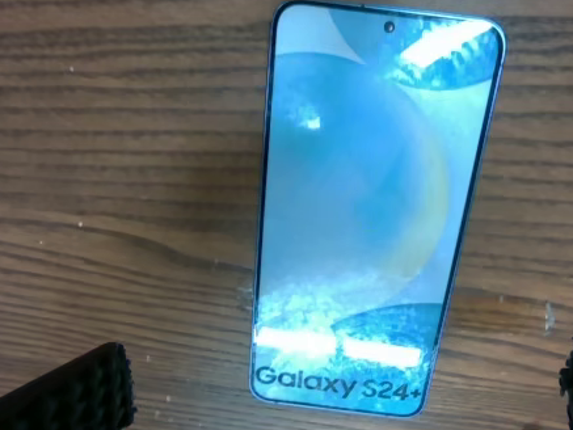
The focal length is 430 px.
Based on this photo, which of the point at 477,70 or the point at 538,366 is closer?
the point at 477,70

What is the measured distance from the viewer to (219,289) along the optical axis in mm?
179

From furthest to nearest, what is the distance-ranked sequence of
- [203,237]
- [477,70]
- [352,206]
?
1. [203,237]
2. [352,206]
3. [477,70]

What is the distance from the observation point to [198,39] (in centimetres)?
15.0

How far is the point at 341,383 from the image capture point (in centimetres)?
17.6

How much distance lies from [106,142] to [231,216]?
0.173 feet

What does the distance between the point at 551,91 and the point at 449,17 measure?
46mm

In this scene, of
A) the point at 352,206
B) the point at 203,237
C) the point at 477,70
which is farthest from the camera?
the point at 203,237

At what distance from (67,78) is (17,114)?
0.082 ft

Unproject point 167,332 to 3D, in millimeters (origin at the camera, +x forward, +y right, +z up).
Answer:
(189, -50, -50)

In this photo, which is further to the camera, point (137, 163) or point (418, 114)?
point (137, 163)

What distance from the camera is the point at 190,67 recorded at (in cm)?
15.3

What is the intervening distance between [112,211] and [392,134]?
111 millimetres

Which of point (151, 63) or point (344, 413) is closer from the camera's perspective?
point (151, 63)

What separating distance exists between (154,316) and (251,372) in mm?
48

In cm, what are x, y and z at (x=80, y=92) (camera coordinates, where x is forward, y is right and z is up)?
(16.1, -7.3, 4.4)

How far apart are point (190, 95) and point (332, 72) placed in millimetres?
52

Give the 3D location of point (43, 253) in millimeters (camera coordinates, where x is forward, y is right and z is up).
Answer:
(185, -98, -16)

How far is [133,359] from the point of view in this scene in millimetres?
196

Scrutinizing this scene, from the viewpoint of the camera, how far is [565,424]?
82mm

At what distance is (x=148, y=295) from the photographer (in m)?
0.185

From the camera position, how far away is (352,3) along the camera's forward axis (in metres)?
0.138

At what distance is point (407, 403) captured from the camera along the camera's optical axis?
0.174m
